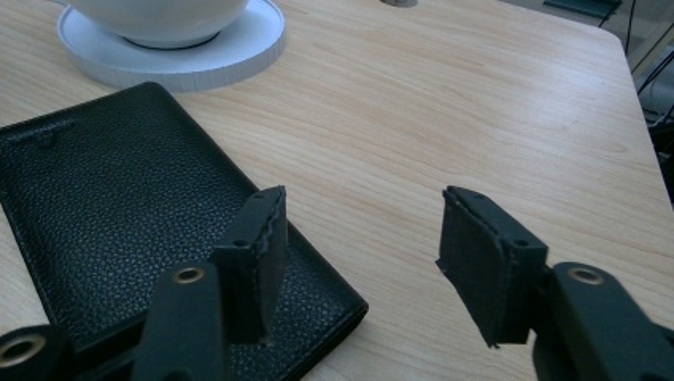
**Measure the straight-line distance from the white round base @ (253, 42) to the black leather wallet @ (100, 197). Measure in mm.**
It comes to 168 mm.

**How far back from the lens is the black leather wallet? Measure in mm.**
155 mm from the camera.

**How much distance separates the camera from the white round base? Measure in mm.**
I'd estimate 266 mm.

